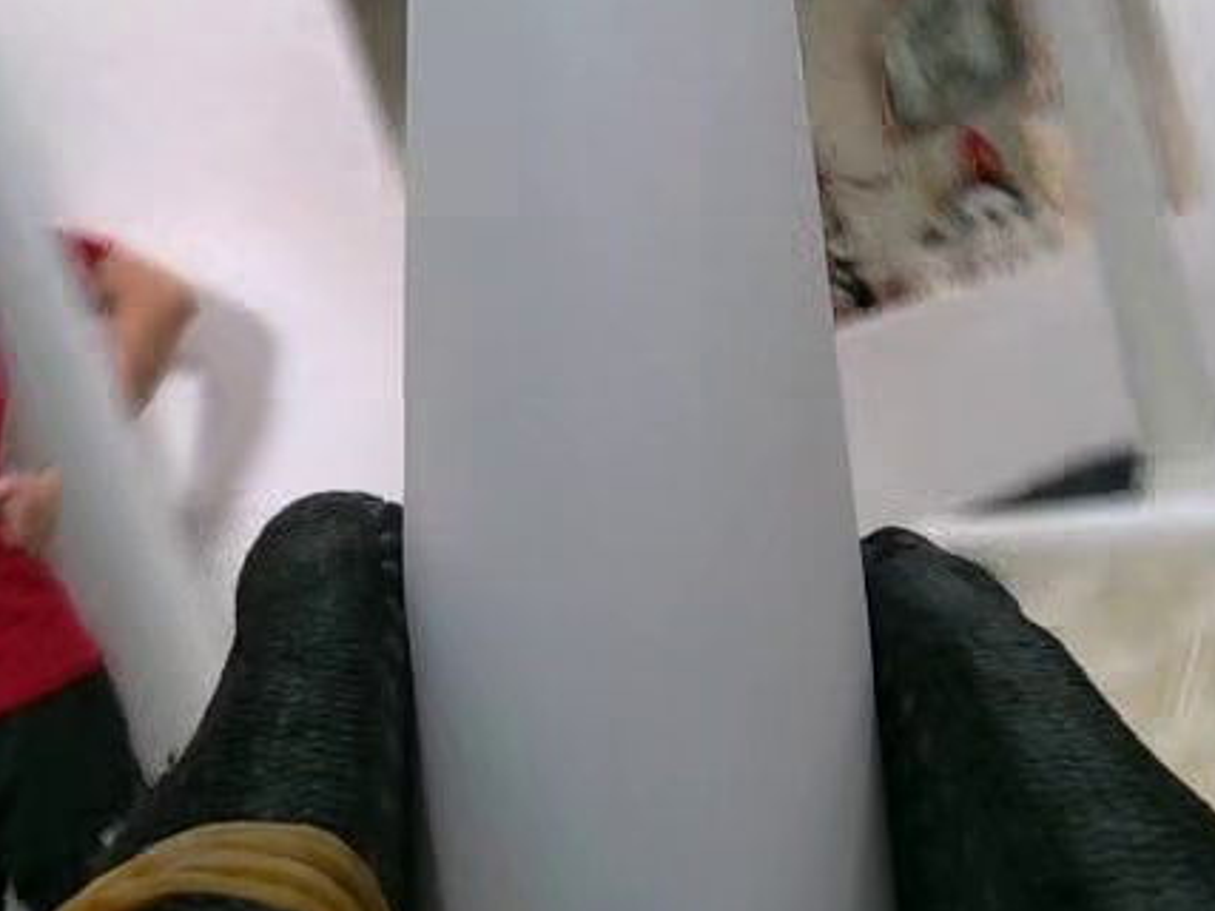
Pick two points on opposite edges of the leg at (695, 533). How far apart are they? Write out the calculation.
True size ≈ 3.2 cm
Edges: (404, 547), (856, 526)
Size in the image = √((856 − 404)² + (547 − 526)²) = 452 px
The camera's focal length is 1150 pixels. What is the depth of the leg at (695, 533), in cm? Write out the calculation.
Distance = focal length × true size ÷ size in the image = 1150 × 3.2 ÷ 452 = 8.1 cm
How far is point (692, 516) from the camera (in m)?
0.07
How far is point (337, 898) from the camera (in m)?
0.06
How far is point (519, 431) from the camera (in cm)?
7.7
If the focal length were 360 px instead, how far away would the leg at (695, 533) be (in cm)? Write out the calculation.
Distance = focal length × true size ÷ size in the image = 360 × 3.2 ÷ 452 = 2.5 cm
